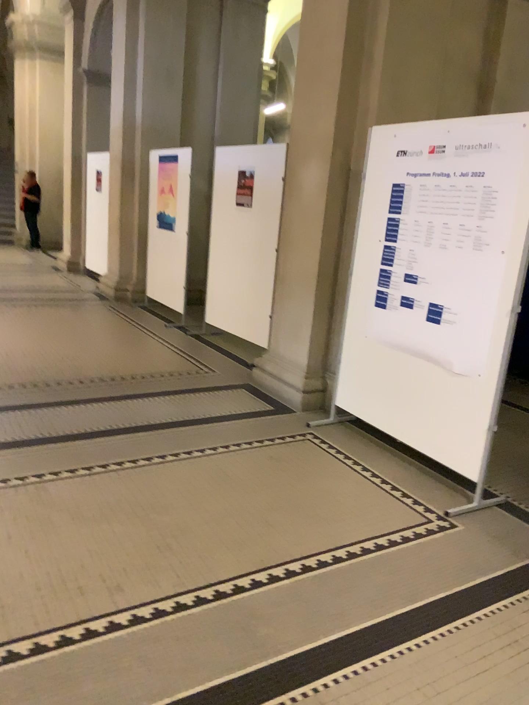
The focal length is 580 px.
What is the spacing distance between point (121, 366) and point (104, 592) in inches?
108

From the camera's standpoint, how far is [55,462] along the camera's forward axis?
2998 mm

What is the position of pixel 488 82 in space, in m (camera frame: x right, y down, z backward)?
(1.67, -1.96, -4.37)

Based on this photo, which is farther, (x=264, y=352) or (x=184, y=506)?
(x=264, y=352)

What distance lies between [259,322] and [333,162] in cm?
144

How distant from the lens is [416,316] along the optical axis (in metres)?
3.27

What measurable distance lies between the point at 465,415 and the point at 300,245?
5.83 ft

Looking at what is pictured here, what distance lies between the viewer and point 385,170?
3426 millimetres

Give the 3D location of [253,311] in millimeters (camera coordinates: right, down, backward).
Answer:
(-84, -282, -4918)

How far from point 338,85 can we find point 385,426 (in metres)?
2.26

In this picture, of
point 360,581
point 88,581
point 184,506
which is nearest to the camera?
point 88,581

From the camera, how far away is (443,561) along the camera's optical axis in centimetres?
251

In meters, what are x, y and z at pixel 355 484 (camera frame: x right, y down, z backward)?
(0.49, 0.75, -3.13)

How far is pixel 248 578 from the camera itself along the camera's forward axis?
7.42 feet

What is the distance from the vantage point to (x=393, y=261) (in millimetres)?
3428

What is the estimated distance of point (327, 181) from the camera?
400cm

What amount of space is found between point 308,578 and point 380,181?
7.46 ft

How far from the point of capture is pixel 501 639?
207 cm

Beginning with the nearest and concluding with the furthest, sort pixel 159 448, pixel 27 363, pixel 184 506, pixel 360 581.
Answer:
1. pixel 360 581
2. pixel 184 506
3. pixel 159 448
4. pixel 27 363

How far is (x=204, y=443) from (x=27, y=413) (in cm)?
111

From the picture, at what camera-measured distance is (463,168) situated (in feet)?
9.69

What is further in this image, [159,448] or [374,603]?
[159,448]

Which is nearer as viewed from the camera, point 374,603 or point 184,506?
point 374,603
